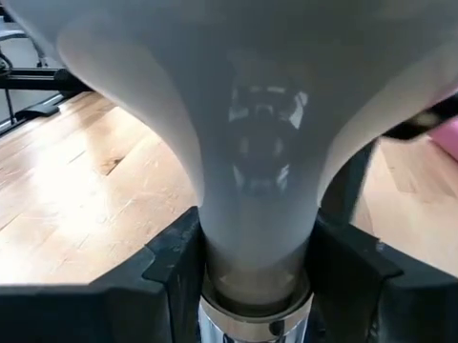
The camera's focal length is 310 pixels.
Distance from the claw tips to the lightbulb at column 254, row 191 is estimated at 43 mm.
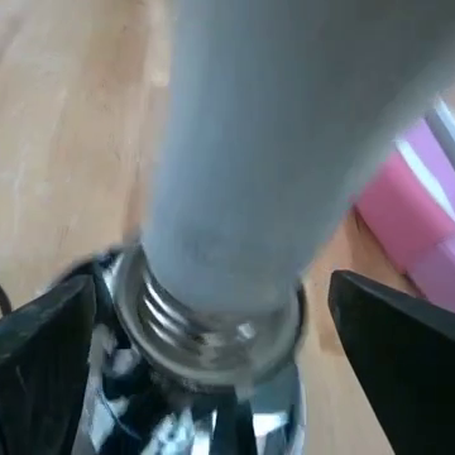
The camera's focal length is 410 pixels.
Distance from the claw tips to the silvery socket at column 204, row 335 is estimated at 11 mm.
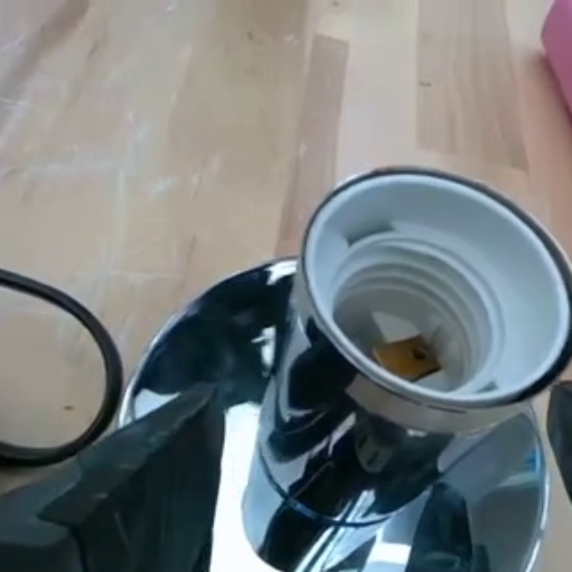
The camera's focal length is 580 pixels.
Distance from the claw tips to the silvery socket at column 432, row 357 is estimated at 15 mm.
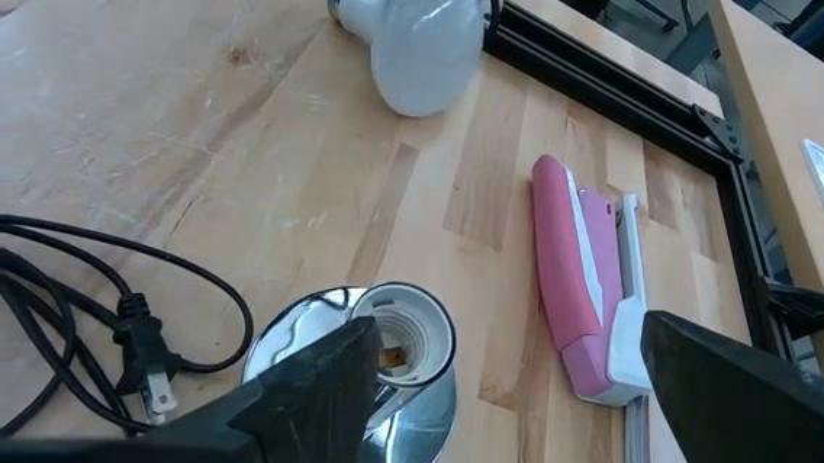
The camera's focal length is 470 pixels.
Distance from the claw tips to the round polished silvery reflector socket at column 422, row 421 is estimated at 126 mm.
